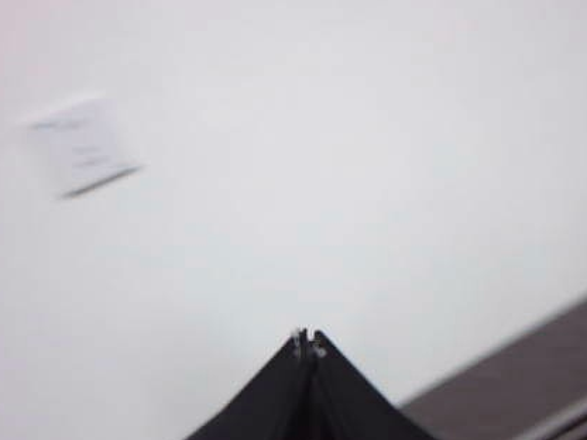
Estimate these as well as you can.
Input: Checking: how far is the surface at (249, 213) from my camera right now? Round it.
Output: Around 81 cm
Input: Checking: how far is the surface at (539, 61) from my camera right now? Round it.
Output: Around 91 cm
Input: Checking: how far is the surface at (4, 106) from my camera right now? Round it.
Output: Around 71 cm
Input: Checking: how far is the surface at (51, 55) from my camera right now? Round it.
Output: Around 72 cm
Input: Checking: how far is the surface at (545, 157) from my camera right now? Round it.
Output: Around 94 cm
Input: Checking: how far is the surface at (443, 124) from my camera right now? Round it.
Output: Around 88 cm
